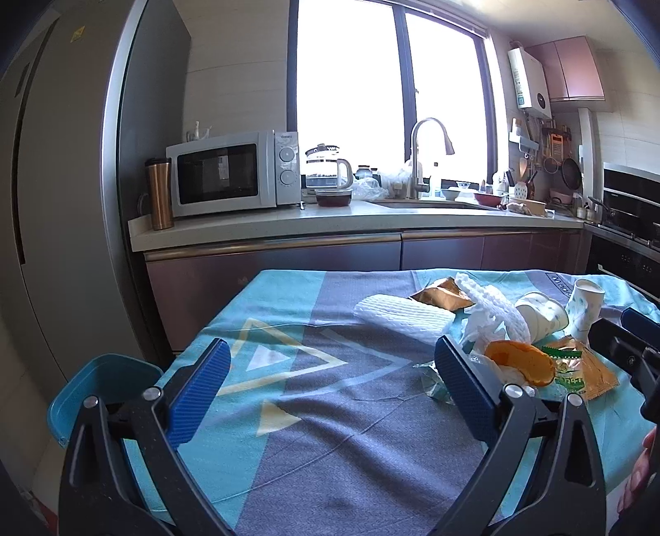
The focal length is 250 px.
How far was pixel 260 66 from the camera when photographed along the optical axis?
0.900 metres

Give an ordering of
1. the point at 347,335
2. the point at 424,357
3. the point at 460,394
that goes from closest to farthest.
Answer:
the point at 460,394, the point at 424,357, the point at 347,335

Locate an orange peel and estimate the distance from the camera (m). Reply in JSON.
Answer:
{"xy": [519, 361], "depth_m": 0.179}

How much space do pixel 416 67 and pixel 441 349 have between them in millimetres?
1732

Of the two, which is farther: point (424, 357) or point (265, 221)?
point (265, 221)

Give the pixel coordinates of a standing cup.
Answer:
(586,308)

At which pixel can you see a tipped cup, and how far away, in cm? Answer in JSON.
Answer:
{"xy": [540, 316], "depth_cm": 21.9}

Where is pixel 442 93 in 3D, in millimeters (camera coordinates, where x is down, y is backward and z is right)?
(-1131, -1255, 714)

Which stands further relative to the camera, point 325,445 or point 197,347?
point 197,347

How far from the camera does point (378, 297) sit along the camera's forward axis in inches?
13.14

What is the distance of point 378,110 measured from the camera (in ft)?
3.984

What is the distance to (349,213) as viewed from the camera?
2.259 ft

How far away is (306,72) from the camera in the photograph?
1.066 m

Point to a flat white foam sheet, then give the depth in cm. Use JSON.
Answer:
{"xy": [406, 316], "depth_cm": 28.9}

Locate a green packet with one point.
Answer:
[571,372]

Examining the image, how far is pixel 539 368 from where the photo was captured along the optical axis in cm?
15.6

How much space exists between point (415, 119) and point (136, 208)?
1.444m

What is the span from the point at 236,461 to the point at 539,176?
2.234 m

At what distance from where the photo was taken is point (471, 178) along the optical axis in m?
1.482

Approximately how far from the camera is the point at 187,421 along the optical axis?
6.5 centimetres

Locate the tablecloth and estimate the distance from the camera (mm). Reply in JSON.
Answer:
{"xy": [321, 412], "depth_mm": 184}

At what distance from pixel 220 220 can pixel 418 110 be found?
131.6 centimetres

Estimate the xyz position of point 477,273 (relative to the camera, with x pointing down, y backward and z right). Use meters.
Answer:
(0.012, -0.441, 0.282)
